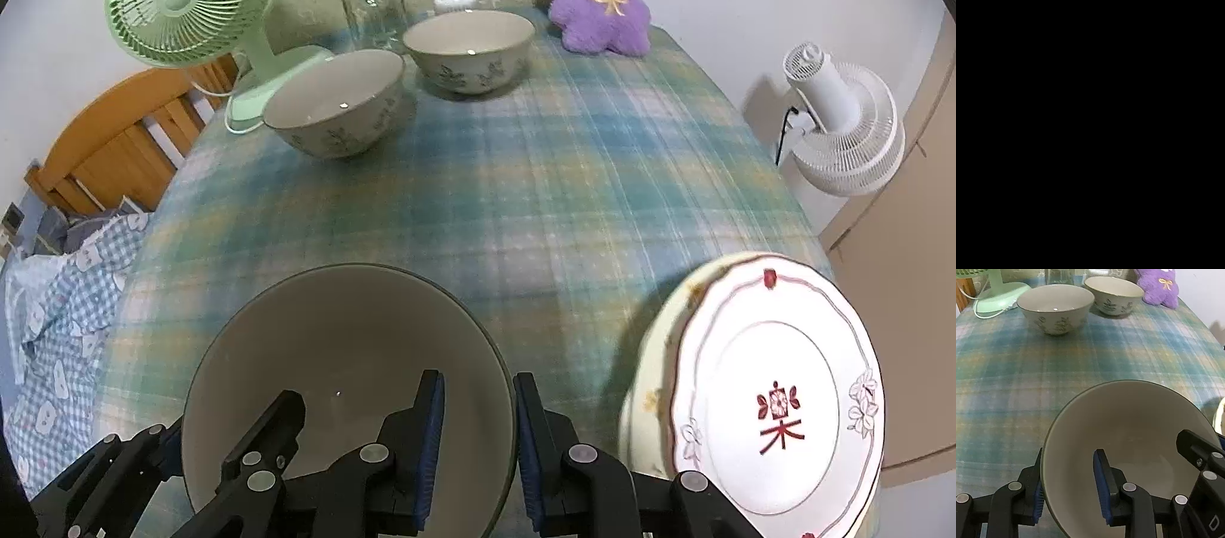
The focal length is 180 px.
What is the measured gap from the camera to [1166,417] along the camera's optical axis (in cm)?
13.2

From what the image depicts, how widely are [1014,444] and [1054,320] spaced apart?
17.4cm

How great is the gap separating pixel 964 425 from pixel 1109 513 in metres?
0.207

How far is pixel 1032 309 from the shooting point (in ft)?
0.855

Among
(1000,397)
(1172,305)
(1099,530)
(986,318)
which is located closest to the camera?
(1099,530)

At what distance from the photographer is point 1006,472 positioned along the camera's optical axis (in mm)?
163

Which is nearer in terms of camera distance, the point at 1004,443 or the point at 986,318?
the point at 1004,443

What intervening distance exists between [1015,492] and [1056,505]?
0.075 feet

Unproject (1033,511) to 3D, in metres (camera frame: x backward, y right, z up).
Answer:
(-0.061, -0.023, -0.046)

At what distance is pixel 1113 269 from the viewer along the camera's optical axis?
0.449 metres

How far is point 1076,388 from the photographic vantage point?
0.758 feet

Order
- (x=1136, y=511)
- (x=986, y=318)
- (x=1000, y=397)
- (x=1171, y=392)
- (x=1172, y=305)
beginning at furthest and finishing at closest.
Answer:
(x=1172, y=305) > (x=986, y=318) > (x=1000, y=397) > (x=1171, y=392) > (x=1136, y=511)

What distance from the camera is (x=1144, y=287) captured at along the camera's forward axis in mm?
395

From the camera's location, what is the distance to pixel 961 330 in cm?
29.1

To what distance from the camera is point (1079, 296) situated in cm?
27.2

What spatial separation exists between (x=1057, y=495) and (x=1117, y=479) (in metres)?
0.032

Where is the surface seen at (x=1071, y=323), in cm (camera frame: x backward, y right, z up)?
(-24.4, -2.6, 11.9)

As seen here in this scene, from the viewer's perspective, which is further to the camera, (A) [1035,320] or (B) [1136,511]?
(A) [1035,320]

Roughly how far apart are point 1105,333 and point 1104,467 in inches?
10.54

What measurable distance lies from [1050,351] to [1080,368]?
0.194 feet

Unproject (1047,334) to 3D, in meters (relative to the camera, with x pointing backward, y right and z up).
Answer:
(-0.289, -0.074, 0.122)

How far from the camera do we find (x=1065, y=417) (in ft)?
0.348
